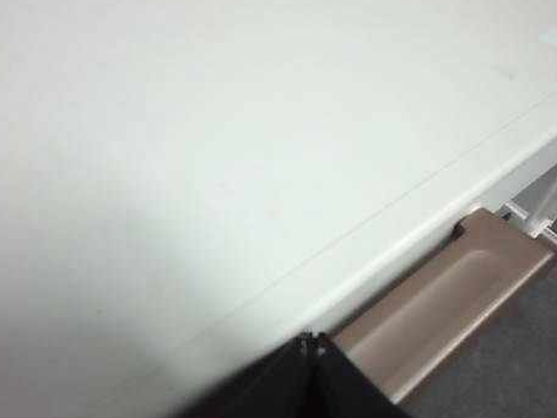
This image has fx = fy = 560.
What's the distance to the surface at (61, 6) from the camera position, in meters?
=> 0.23 meters
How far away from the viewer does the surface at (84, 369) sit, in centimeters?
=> 13 centimeters
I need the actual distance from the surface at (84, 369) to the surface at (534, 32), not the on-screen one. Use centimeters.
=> 21 centimeters
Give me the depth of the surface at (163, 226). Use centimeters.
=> 16 centimeters
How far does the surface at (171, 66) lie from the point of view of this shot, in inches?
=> 8 inches
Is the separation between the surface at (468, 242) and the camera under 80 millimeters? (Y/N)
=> N
